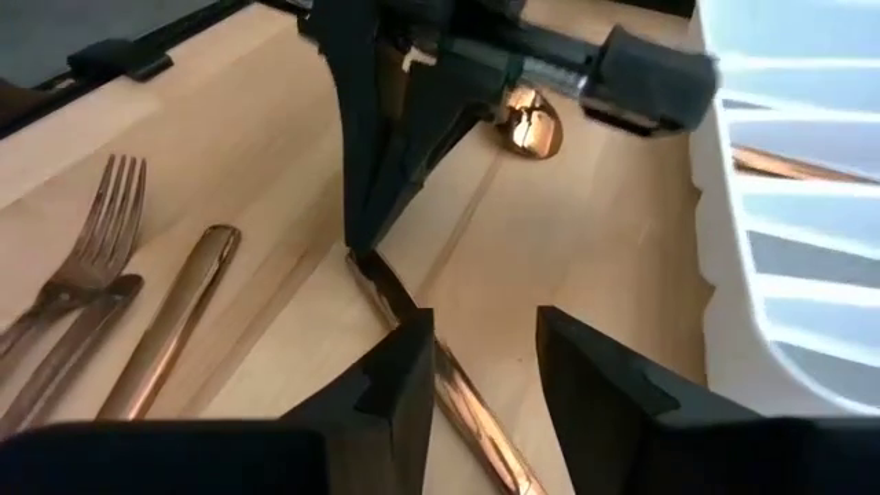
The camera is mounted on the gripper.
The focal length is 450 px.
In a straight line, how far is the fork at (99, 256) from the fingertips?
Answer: Approx. 163 millimetres
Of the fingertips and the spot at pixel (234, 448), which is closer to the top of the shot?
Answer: The fingertips
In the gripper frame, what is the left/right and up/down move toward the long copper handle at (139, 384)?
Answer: Left by 110 millimetres, then down by 36 millimetres
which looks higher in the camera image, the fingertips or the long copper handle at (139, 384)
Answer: The fingertips
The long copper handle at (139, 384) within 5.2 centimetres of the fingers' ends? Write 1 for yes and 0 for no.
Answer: 0
